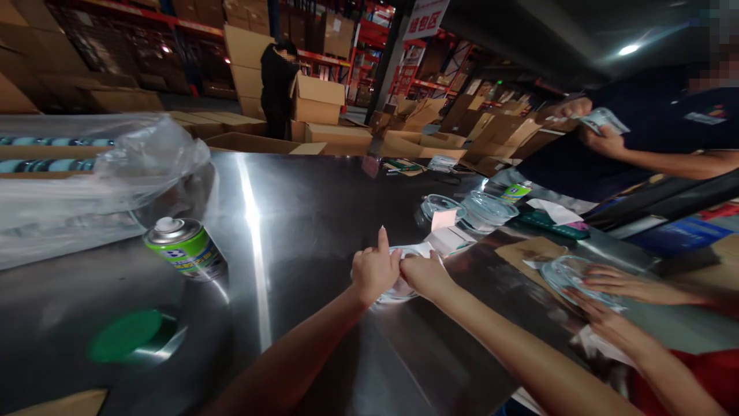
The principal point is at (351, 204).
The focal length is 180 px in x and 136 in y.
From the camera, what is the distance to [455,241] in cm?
48.1

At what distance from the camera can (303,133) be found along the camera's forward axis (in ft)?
6.974

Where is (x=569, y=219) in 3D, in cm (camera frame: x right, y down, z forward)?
(83.4, 7.7, 69.6)

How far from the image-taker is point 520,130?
2.772m

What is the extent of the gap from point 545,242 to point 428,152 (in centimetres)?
117.7

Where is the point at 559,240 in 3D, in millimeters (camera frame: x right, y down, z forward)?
(874, 200, 767)

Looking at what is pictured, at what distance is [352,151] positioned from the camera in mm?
1932

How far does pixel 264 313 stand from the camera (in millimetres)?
4629

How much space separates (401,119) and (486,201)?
4.058 metres

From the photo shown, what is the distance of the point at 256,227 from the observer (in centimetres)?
336.4

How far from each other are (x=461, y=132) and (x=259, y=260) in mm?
6850

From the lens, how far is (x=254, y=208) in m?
3.297

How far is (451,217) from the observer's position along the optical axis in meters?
0.532

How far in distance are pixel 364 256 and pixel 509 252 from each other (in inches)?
20.64

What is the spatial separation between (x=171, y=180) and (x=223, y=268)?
0.951 feet

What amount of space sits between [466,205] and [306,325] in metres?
0.660

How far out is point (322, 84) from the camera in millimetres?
1684

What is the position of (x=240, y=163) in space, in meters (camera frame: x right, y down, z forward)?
(-2.158, -1.035, 3.506)
